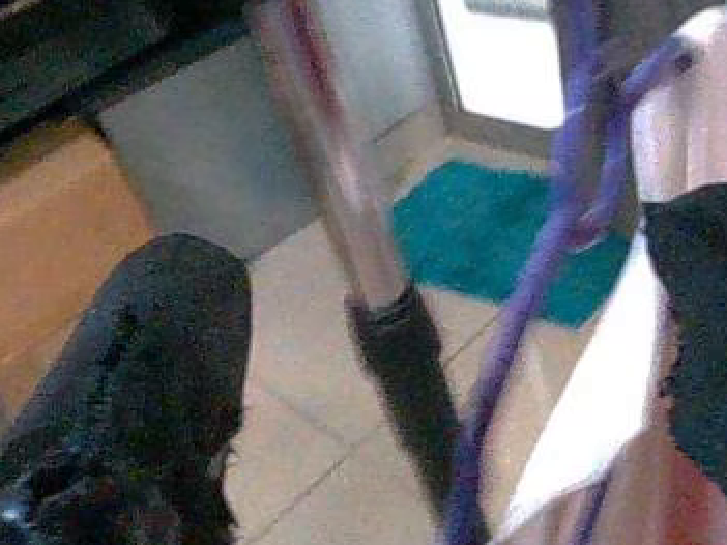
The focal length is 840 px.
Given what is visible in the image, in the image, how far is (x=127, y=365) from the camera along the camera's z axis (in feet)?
0.23

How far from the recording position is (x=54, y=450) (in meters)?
0.06

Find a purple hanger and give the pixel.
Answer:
(576, 144)

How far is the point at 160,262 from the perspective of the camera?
90 mm

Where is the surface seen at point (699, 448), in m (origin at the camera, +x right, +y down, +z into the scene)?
(0.037, 0.019, 0.093)

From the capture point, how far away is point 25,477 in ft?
0.21

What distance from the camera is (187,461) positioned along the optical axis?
0.247ft

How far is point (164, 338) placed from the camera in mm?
77

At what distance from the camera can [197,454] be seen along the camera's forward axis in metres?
0.08

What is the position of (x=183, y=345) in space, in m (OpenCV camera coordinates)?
(-0.017, 0.007, 0.079)

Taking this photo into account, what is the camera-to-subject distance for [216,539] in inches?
3.09
